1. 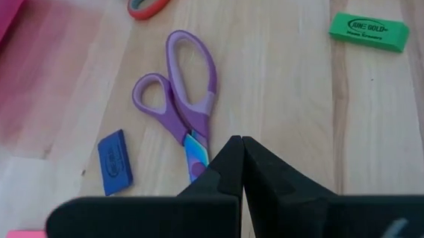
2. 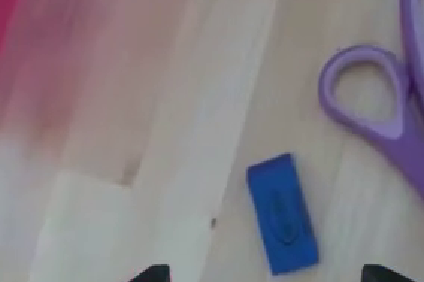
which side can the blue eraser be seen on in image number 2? Right.
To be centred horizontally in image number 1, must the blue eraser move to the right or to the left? Right.
